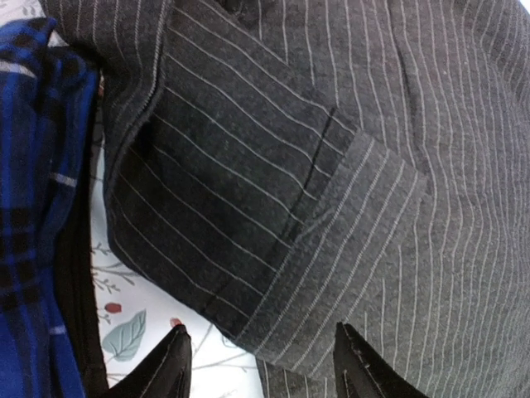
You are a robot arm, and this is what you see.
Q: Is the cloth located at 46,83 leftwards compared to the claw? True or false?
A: true
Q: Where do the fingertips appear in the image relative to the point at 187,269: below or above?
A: Below.
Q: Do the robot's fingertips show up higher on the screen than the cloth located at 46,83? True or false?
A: False.
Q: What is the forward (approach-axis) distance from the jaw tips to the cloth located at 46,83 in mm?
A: 11 mm.
